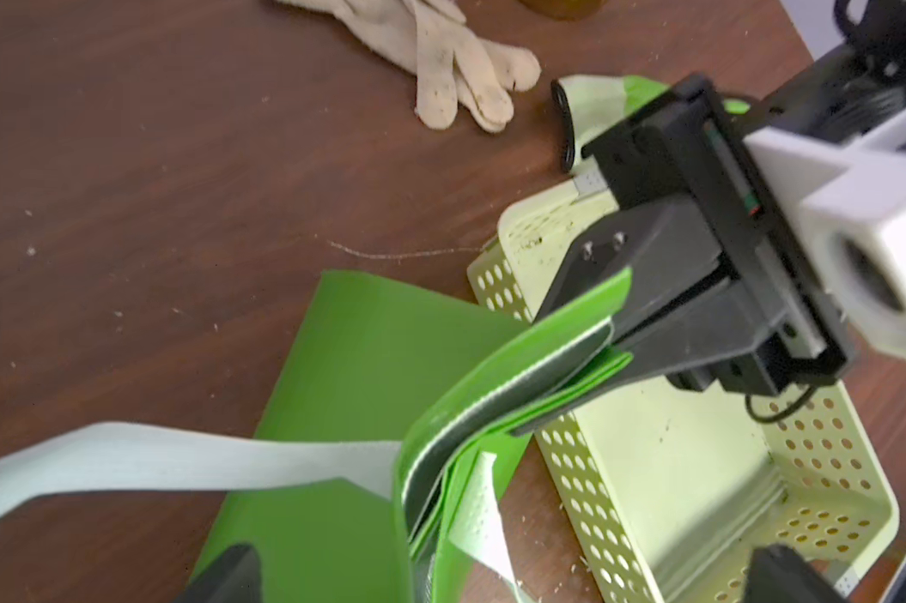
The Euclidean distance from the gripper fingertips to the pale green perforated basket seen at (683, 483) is 38.7 centimeters.
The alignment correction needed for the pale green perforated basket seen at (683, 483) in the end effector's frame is 13.9 centimeters to the right and 26.9 centimeters down.
